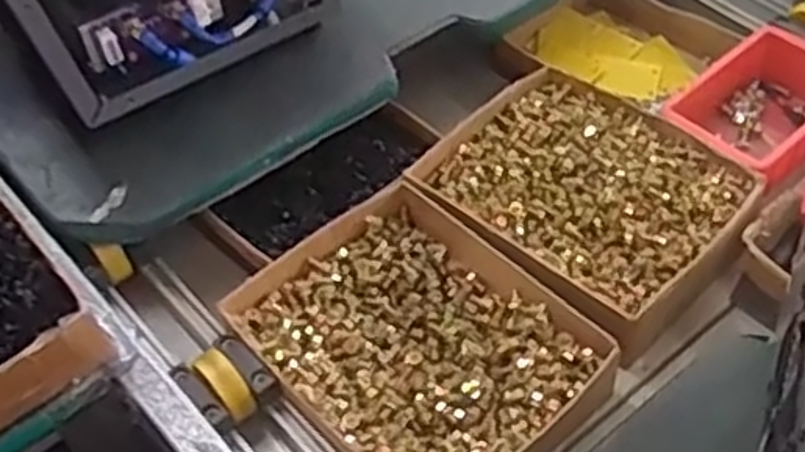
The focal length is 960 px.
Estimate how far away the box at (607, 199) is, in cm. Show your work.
Edges: (493, 96), (710, 284)
True span ≈ 21.1 cm
Span in pixels = √((710 - 493)² + (284 - 96)²) = 287 px
Depth = focal length · true span / span in pixels = 960 · 21.1 / 287 = 70.6 cm
